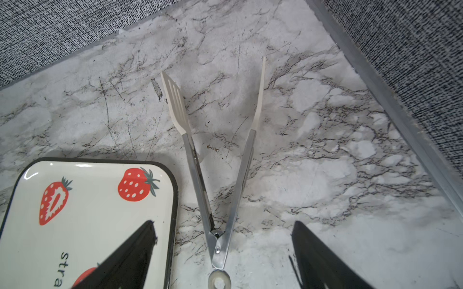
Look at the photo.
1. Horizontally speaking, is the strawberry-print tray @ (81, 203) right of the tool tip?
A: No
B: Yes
A
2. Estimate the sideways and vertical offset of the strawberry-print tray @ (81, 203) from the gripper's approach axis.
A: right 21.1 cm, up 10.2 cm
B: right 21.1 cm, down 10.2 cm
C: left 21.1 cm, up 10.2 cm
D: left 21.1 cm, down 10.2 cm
D
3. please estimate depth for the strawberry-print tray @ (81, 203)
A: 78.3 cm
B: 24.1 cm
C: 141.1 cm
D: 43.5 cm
B
